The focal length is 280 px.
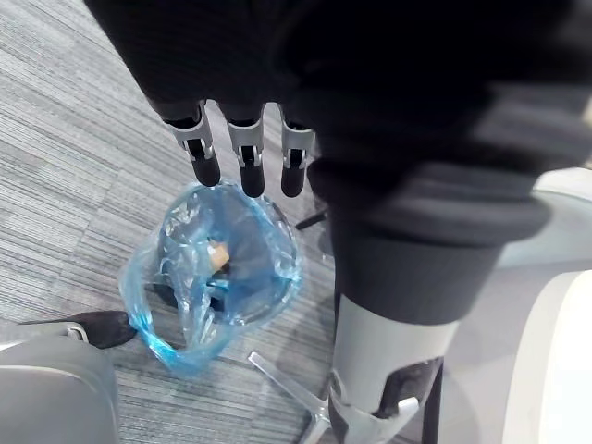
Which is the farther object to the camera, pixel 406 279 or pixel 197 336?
pixel 197 336

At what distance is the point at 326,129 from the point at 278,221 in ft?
1.398

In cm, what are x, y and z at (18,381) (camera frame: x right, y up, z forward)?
(-17.9, -9.5, 17.2)

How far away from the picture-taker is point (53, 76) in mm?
548

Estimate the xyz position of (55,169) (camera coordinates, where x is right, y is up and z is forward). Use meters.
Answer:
(-0.465, 0.115, 0.521)

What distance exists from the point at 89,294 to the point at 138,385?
0.636 feet

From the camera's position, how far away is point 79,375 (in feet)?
0.668

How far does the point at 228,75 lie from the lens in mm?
66

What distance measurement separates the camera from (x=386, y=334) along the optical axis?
70 millimetres

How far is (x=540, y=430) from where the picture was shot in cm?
17.9

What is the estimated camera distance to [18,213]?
1.578 ft

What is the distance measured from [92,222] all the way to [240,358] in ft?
1.375

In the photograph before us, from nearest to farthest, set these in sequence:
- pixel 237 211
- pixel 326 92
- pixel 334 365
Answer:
1. pixel 326 92
2. pixel 334 365
3. pixel 237 211

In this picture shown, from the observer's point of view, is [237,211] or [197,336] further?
[237,211]

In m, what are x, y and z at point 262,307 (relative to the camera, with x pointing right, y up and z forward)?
(-0.062, -0.116, 0.422)

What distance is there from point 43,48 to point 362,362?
0.817m

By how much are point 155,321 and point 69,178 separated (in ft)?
1.056

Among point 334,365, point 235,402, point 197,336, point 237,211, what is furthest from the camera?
point 235,402

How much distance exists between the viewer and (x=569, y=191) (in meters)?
0.433

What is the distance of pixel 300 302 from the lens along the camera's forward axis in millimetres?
765

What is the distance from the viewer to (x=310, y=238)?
2.711 feet

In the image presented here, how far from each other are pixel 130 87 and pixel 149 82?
714 millimetres
